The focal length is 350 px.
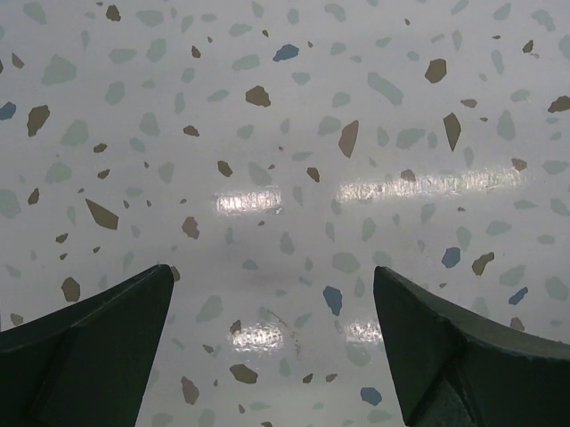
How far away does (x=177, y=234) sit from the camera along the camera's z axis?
258mm

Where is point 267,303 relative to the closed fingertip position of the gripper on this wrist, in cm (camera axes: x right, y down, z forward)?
(-0.9, 3.9, 10.4)

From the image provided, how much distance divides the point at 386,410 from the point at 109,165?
0.894 feet

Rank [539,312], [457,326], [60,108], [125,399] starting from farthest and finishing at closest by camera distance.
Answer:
[60,108] > [539,312] > [125,399] > [457,326]

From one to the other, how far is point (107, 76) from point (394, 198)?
0.773 feet

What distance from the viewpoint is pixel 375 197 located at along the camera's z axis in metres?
0.25

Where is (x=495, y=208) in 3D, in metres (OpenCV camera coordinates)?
(0.146, -0.006, 0.245)

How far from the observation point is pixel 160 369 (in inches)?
10.06

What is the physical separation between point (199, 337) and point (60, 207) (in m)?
0.15

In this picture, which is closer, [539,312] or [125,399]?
[125,399]

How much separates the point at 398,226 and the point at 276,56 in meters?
0.15

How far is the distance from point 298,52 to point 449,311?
0.22 metres

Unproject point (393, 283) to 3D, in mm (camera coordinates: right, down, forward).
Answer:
(36, 24, 122)

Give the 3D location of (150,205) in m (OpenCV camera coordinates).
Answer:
(-0.105, -0.008, 0.259)

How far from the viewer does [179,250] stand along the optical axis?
0.26 meters

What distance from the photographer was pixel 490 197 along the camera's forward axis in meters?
0.25

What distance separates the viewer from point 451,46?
250 millimetres

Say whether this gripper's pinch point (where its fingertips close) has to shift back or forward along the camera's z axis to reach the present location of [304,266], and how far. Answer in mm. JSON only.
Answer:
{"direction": "forward", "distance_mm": 104}

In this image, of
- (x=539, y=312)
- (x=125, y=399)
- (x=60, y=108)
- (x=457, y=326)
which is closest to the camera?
(x=457, y=326)

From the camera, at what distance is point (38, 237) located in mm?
263

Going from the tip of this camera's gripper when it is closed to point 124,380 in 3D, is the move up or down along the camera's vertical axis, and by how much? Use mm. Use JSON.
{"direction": "down", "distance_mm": 25}

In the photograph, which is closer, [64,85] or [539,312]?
[539,312]

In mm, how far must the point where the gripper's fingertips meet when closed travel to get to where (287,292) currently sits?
108

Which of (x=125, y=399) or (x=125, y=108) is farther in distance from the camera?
(x=125, y=108)

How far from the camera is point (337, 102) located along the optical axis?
25.4 cm

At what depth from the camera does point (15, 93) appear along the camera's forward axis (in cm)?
26.7

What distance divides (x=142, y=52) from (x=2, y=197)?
156 millimetres
